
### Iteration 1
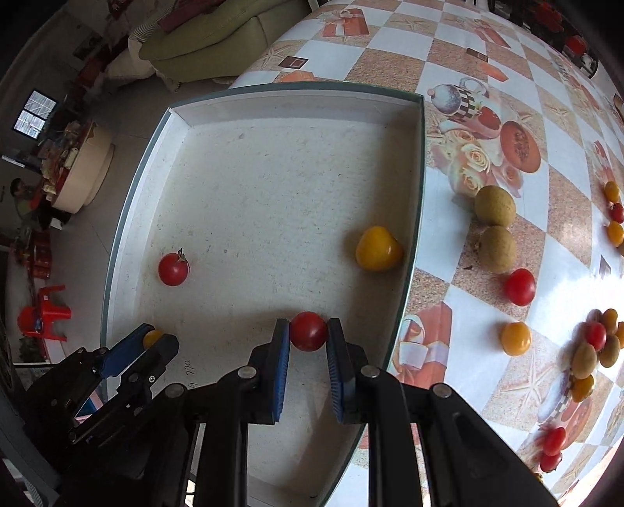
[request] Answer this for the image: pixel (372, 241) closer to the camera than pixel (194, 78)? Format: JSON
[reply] {"result": true}
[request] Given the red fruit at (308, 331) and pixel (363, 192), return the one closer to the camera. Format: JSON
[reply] {"result": "red fruit at (308, 331)"}

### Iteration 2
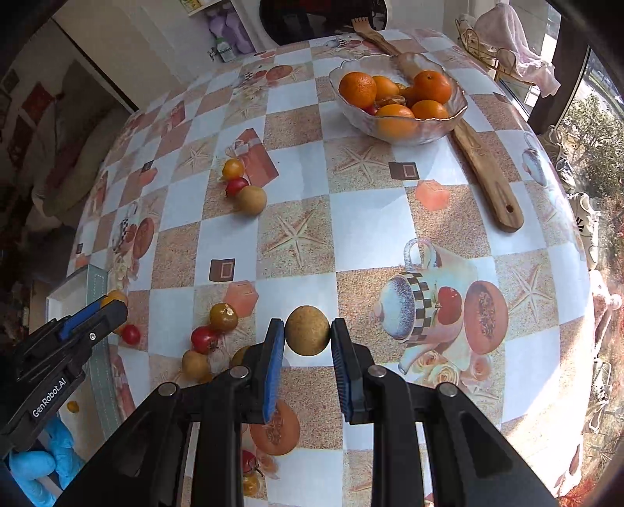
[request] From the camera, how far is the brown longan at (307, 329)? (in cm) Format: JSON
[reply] {"result_cm": 11.2}

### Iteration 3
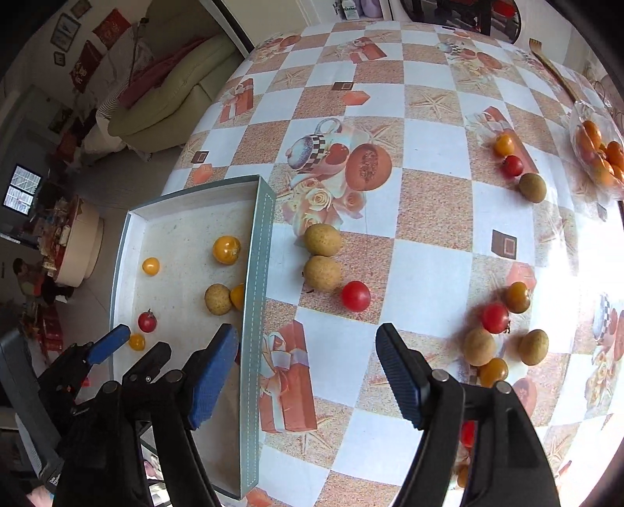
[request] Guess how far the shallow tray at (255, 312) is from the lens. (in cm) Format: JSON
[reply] {"result_cm": 17.9}
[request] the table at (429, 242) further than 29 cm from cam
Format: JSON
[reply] {"result": false}

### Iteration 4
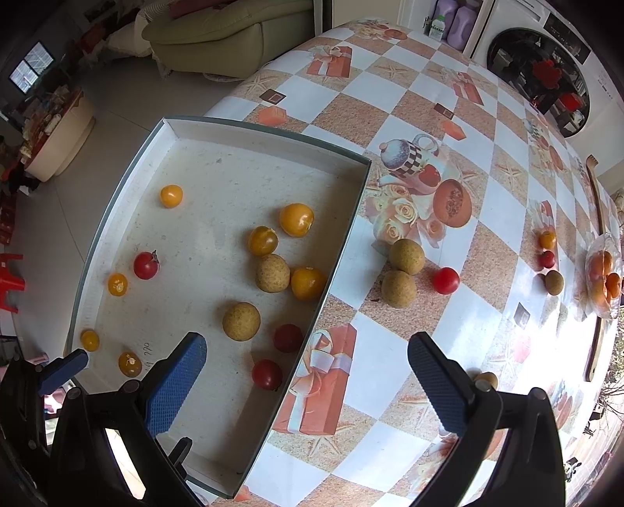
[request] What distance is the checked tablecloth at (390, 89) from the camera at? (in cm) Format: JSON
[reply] {"result_cm": 21.9}
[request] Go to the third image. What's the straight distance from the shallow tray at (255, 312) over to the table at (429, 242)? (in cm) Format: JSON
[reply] {"result_cm": 14.3}
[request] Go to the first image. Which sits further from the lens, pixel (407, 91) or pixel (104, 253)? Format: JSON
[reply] {"result": "pixel (104, 253)"}
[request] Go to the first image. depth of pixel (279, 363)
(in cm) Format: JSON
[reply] {"result_cm": 8.4}
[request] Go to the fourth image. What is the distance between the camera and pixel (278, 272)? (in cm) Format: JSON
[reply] {"result_cm": 15.6}
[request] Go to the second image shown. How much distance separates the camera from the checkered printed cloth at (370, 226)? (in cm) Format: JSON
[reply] {"result_cm": 17.4}
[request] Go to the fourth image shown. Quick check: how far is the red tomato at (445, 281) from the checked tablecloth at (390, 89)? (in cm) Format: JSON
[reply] {"result_cm": 23.2}
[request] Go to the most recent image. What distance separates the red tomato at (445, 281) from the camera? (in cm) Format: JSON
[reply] {"result_cm": 15.9}
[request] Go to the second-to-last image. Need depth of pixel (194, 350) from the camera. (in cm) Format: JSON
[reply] {"result_cm": 20.6}
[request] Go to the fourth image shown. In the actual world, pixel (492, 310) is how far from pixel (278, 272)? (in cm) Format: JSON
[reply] {"result_cm": 18.9}
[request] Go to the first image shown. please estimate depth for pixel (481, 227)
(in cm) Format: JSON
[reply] {"result_cm": 11.8}
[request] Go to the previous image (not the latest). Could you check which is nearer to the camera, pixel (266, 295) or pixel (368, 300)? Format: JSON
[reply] {"result": "pixel (368, 300)"}
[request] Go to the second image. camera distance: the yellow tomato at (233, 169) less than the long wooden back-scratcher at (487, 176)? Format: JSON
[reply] {"result": false}
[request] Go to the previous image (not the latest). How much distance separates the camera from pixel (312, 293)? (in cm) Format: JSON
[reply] {"result_cm": 18.6}
